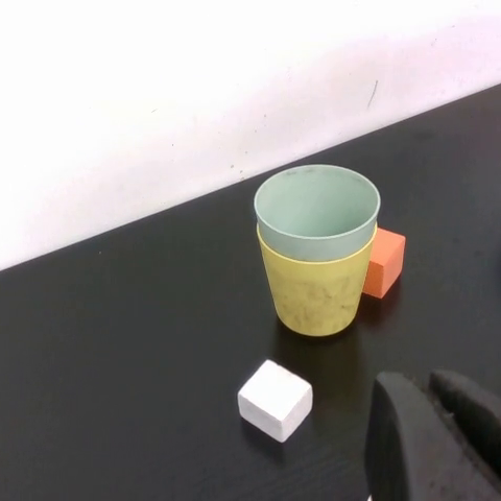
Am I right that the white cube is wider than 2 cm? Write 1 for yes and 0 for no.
1

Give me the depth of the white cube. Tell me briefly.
From where the picture was taken, the white cube is about 40.4 cm away.

